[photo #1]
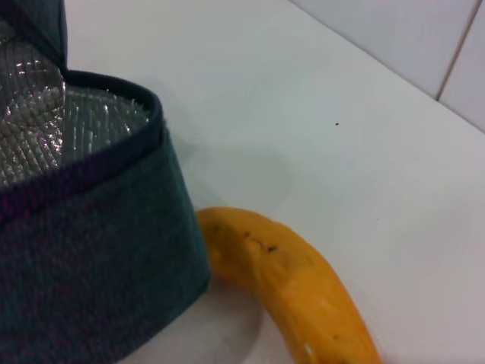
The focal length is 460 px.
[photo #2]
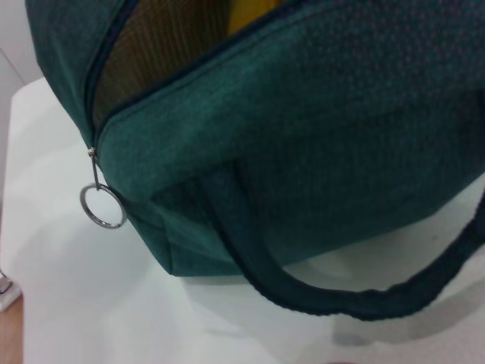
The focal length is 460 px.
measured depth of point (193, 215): 7.5 in
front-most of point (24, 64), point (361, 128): point (361, 128)
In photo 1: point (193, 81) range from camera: 14.0 in
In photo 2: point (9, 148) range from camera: 22.2 in
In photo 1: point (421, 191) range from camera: 11.6 in
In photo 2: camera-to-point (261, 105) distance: 6.4 in
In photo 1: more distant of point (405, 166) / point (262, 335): point (405, 166)
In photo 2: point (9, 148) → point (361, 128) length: 20.1 in
